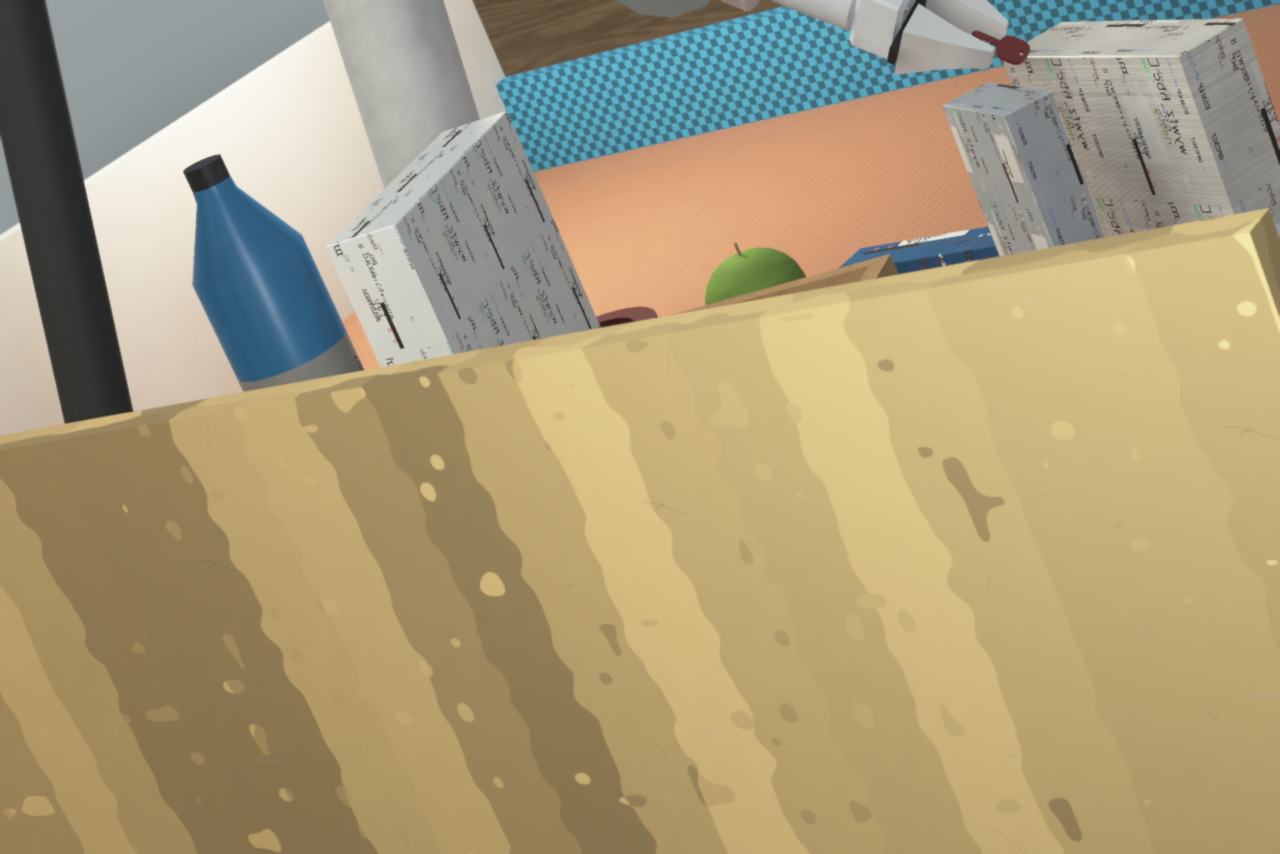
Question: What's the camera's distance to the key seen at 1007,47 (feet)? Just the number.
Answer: 6.5

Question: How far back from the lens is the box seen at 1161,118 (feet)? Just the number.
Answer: 6.4

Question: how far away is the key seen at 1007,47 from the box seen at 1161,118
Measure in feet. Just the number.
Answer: 0.4

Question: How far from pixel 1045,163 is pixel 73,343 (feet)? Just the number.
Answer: 2.2

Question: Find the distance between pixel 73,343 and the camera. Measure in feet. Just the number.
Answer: 6.5

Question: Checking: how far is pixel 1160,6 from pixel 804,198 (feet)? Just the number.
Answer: 1.2

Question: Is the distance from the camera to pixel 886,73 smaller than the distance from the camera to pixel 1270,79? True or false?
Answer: false

